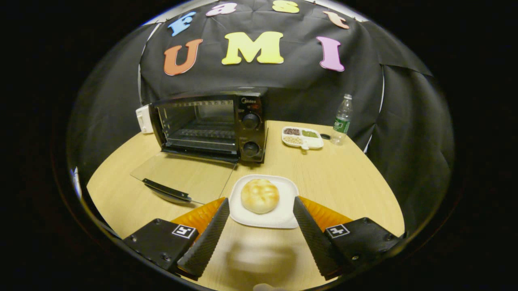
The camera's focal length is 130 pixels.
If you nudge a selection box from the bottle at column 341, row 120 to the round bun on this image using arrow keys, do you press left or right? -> Left
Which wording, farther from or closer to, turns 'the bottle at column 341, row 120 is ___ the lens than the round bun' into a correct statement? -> Farther from
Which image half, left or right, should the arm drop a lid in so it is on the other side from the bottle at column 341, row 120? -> Left
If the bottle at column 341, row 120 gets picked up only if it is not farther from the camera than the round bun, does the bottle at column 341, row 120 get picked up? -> No
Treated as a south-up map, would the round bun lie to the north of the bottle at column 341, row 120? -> Yes
